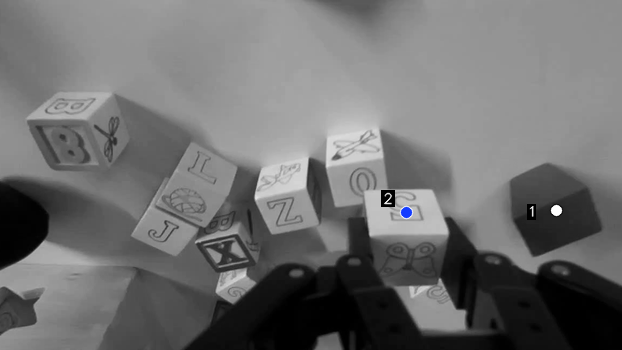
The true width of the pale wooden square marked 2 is one inch.
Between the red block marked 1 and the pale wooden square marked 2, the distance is four inches.
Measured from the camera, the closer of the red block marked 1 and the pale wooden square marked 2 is the pale wooden square.
